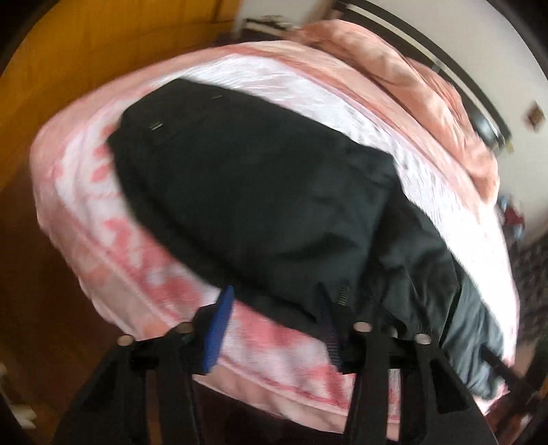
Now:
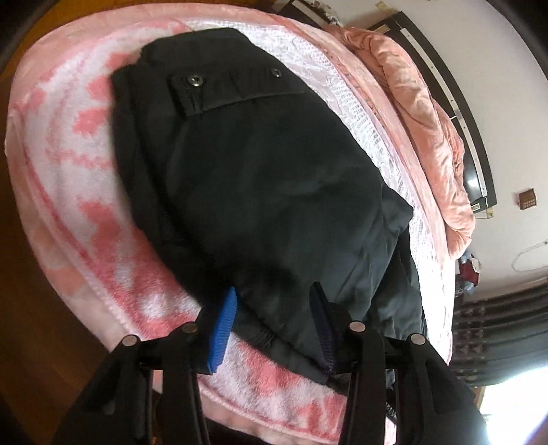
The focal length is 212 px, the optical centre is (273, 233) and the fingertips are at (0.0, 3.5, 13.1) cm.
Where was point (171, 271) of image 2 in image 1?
[173, 252]
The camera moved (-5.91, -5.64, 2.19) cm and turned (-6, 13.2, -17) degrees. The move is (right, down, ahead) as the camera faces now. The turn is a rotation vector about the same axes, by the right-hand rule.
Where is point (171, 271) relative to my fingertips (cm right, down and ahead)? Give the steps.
Match in image 1: (173, 252)
Lens distortion: too large to triangulate
Depth by eye ≈ 11.4 cm
Right of the camera ≈ -6.1 cm
Down from the camera ≈ 2.3 cm
From the fingertips = (right, down, depth) − fingertips = (-6.1, 2.3, 11.4) − (0.0, 3.5, 13.1) = (-6.1, -1.2, -1.7) cm
If I closed now, would that point be between the fingertips? no
